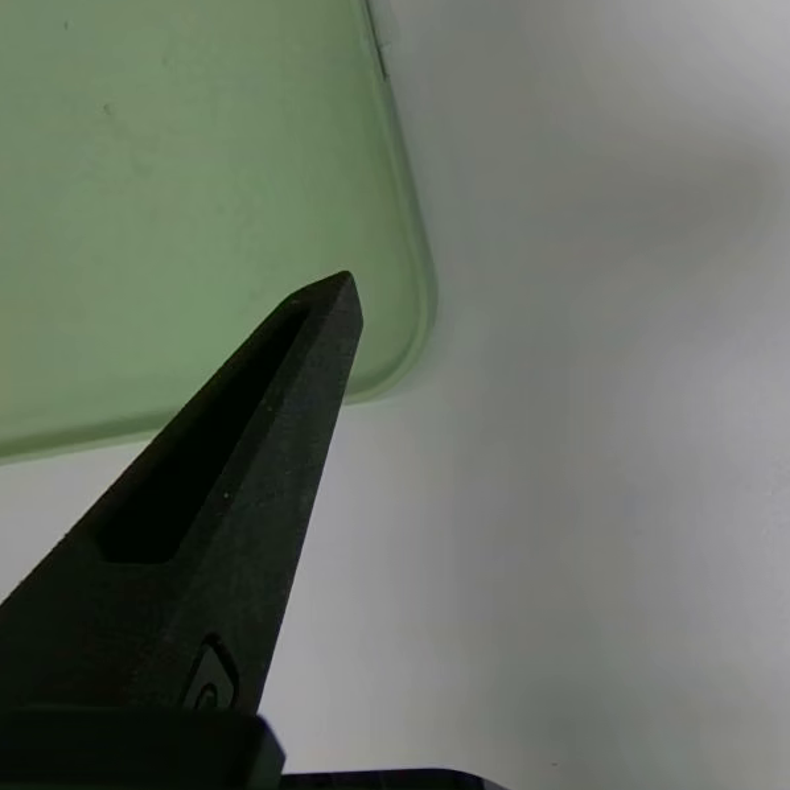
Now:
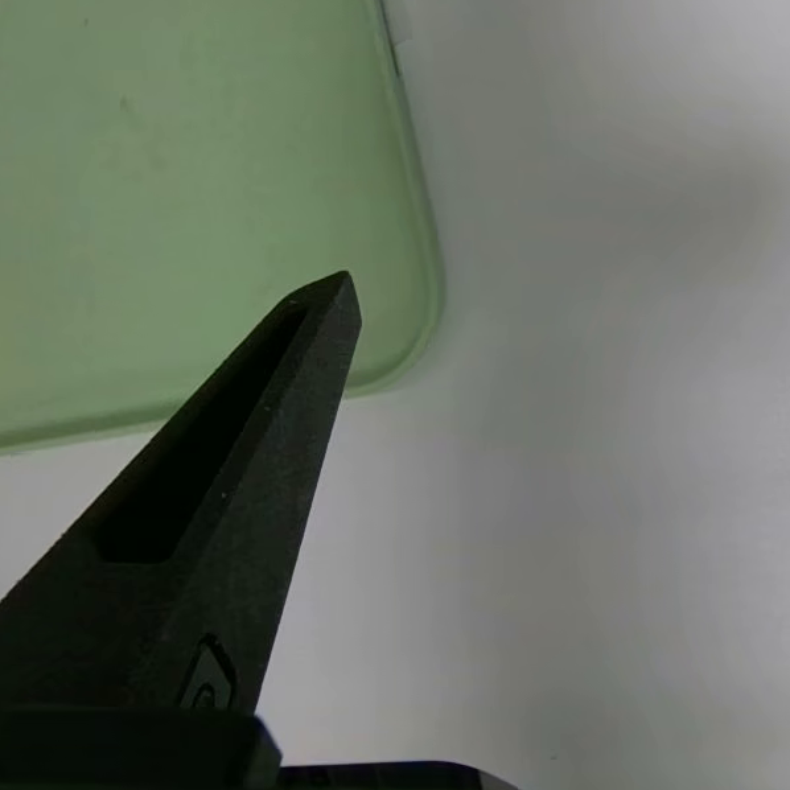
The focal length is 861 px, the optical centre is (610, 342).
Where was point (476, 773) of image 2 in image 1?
[478, 779]
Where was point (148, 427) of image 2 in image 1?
[139, 436]
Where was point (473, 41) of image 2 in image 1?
[461, 42]
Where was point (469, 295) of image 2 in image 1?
[462, 300]
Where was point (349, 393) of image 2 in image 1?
[348, 396]
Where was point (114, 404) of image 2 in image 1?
[105, 414]
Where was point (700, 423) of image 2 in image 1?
[697, 427]
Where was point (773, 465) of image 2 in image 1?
[771, 469]
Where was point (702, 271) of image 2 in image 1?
[697, 274]
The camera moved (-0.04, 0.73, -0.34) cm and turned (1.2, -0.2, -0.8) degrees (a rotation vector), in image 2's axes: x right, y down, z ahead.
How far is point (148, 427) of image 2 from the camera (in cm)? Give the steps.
Match in image 1: (139, 436)
Lens distortion: small
Corrected for the turn = (139, 436) rotated by (-1.2, 0.2, 0.8) degrees = (140, 448)
Disparity in y = 448 - 427 = 21 px
Pixels from centre = 448 - 342 = 106 px
Depth = (focal length * move down - pixels from centre * move ahead) / disparity = (861 * 0.73 - 106 * (-0.34)) / 21 = (628.53 - (-36.04)) / 21 = 664.57 / 21 = 31.6 cm
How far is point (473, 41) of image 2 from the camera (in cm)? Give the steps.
Match in image 1: (461, 42)
Lens distortion: small
Corrected for the turn = (461, 42) rotated by (-1.2, 0.2, 0.8) degrees = (469, 60)
Disparity in y = 60 - 41 = 19 px
Pixels from centre = 60 - 342 = -282 px
Depth = (focal length * move down - pixels from centre * move ahead) / disparity = (861 * 0.73 - (-282) * (-0.34)) / 19 = (628.53 - 95.88) / 19 = 532.65 / 19 = 28.0 cm
